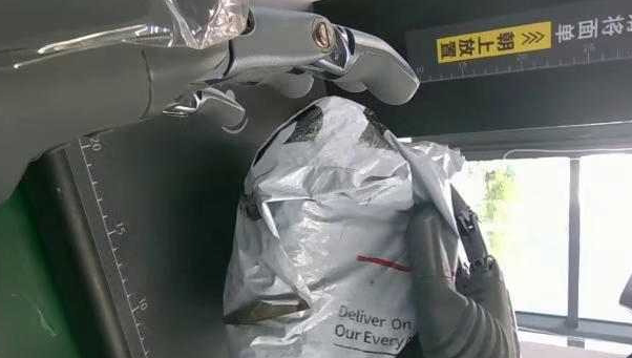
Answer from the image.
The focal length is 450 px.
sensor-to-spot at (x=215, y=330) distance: 281 mm
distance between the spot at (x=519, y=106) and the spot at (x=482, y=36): 68 mm
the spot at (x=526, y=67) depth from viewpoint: 385 mm
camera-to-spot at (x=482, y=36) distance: 394 mm
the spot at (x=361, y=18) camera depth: 431 mm
